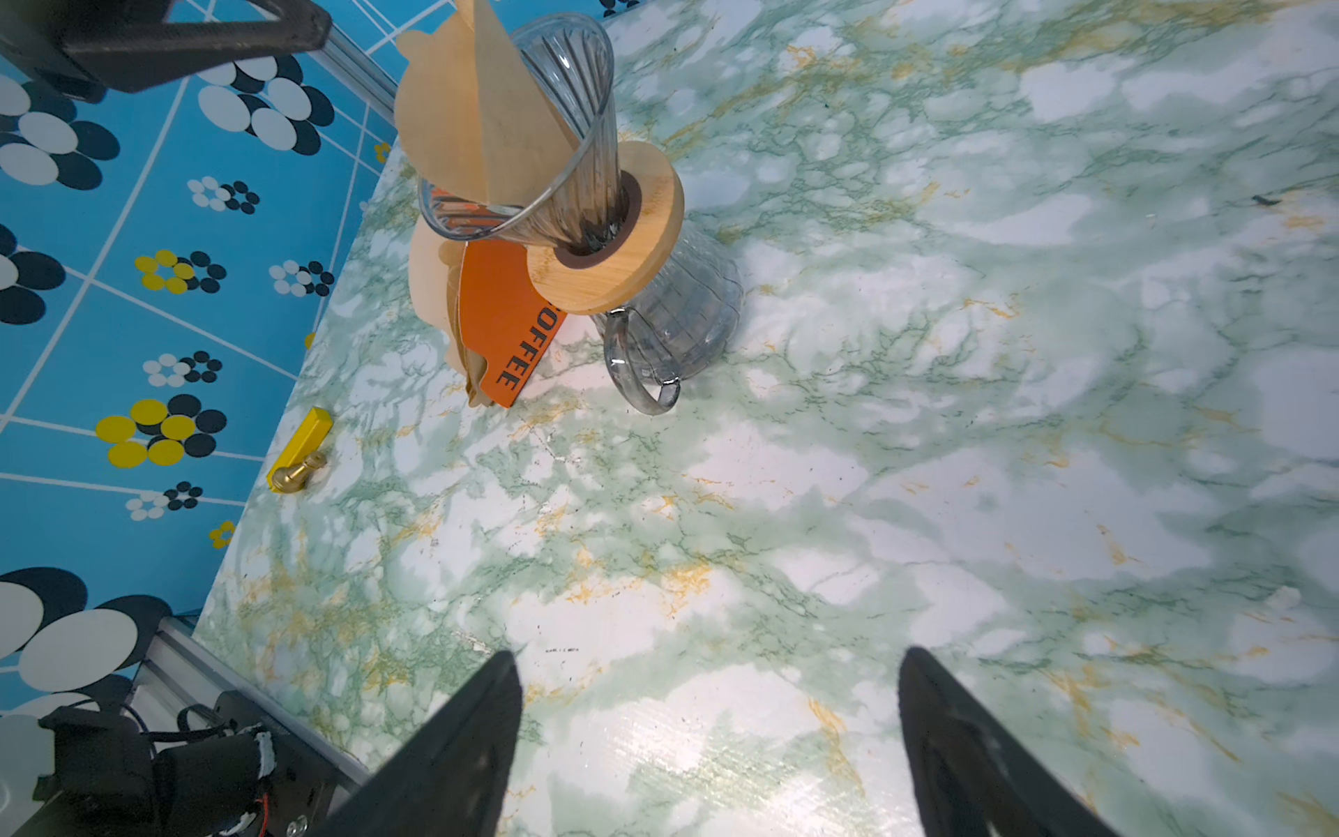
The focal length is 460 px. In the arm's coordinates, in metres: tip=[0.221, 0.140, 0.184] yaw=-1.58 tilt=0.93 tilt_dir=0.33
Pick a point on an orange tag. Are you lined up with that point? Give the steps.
Orange tag: at (509, 321)
Going straight down, the gripper lands at: (842, 635)
Gap right in the image ≈ -0.219 m
Gap up in the image ≈ 0.206 m
Image right, in the arm's axes = (cos(yaw), sin(yaw)) = (cos(-1.58), sin(-1.58)) = (-0.009, -1.000)
Image up, in the arm's axes = (-sin(yaw), cos(yaw)) = (1.000, -0.009)
Move = gap right * image right + gap up * image up = -0.219 * (-0.009, -1.000) + 0.206 * (1.000, -0.009) = (0.208, 0.217) m
Target = tip + move = (0.221, 0.140) + (0.208, 0.217) = (0.429, 0.357) m
Length of the move = sqrt(0.208^2 + 0.217^2) = 0.301 m
Lined up (within 0.02 m)? 0.301 >= 0.02, so no
